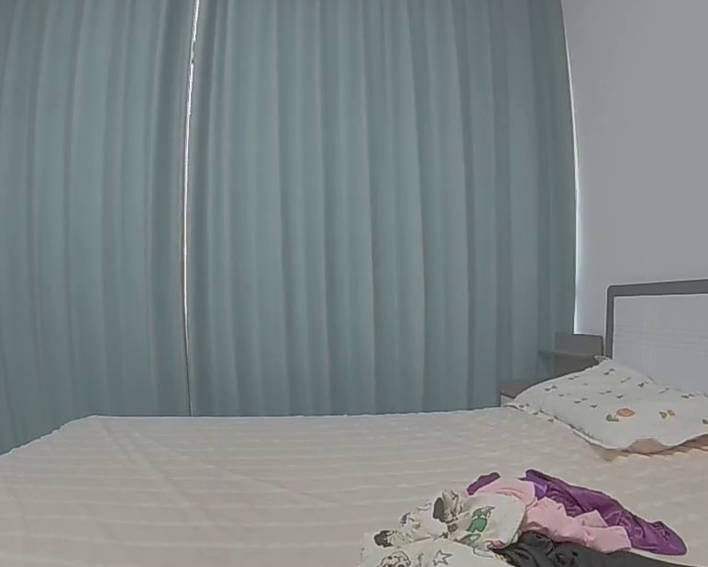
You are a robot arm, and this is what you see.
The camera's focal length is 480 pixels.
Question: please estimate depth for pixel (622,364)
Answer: Estimated at 155 cm.

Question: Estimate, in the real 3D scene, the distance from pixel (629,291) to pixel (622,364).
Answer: About 27 cm.

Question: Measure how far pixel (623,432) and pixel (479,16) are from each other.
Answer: I'd say 194 cm.

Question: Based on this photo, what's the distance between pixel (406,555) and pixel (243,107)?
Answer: 190 cm

